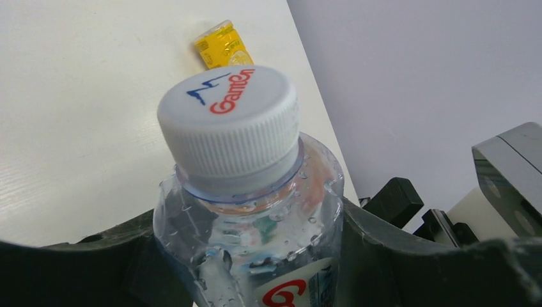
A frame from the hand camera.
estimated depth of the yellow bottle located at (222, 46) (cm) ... 41.1
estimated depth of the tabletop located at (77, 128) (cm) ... 30.9
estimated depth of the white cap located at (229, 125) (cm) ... 6.9
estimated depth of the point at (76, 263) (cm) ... 4.7
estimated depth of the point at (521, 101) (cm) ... 54.9
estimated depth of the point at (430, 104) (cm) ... 63.4
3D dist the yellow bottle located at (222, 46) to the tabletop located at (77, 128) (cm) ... 22.1
